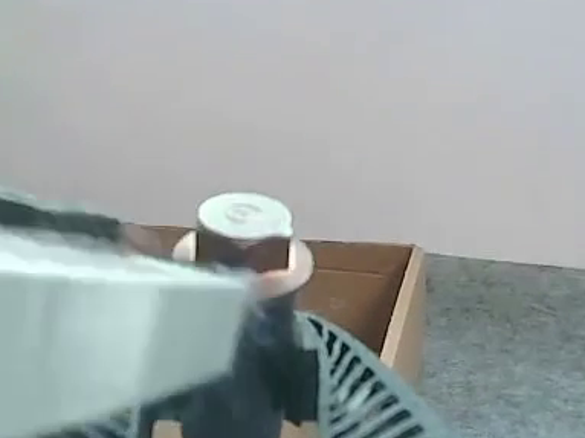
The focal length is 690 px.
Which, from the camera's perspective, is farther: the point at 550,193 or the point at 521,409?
the point at 550,193

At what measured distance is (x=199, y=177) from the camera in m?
0.50

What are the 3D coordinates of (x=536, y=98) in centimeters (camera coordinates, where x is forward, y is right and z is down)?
(38.9, 13.8, -6.8)

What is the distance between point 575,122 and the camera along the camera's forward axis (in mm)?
388

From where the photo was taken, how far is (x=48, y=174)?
544 mm

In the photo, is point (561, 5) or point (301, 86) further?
point (301, 86)

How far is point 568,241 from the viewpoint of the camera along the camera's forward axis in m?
0.42

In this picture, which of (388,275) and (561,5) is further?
(561,5)

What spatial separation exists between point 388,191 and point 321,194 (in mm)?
47

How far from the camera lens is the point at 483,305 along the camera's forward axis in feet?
1.25

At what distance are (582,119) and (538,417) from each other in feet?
0.57

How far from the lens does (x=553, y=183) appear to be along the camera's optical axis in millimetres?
410

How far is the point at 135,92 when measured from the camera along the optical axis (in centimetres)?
48.6

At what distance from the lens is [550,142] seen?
1.307ft

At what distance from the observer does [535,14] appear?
369 mm

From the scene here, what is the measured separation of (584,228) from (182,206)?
0.901 feet

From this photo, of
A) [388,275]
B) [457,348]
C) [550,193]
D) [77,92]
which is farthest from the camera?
[77,92]

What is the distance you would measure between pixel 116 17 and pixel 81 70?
0.05 metres

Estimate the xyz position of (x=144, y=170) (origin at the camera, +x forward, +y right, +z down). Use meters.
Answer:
(0.513, -0.109, -0.036)

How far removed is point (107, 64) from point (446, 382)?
0.31 m

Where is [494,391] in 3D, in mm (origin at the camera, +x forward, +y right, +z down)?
(317, 91, 78)

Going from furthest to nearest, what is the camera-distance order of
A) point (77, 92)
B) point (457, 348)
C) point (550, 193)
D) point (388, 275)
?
point (77, 92), point (550, 193), point (457, 348), point (388, 275)

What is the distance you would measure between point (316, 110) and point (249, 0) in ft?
0.27
